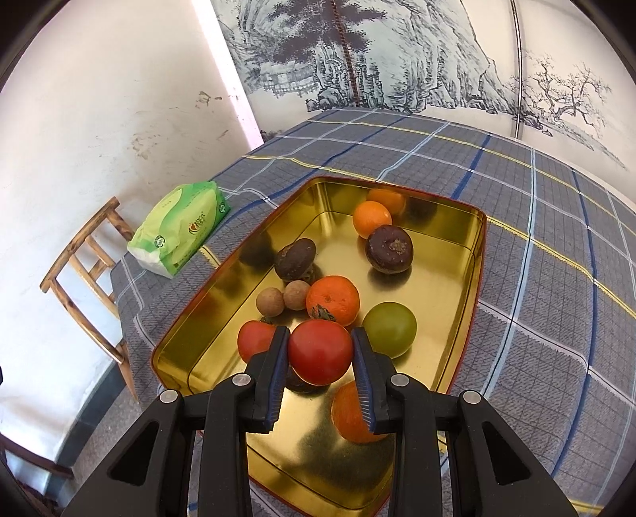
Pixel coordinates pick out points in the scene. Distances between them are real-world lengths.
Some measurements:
the spot at pixel (171, 275) distance from the spot at pixel (332, 342): 24.2 centimeters
shallower of the spot at pixel (520, 201) and the spot at pixel (216, 382): The spot at pixel (216, 382)
the spot at pixel (349, 253) z distance from camera: 23.2 centimeters
farther of the spot at pixel (171, 275) and the spot at pixel (332, 342): The spot at pixel (171, 275)
the spot at pixel (280, 295) distance to camera: 19.2 centimeters
depth at the spot at pixel (163, 243): 25.0 centimeters
the spot at pixel (349, 253) / the spot at pixel (280, 295) distance: 7.9 centimeters
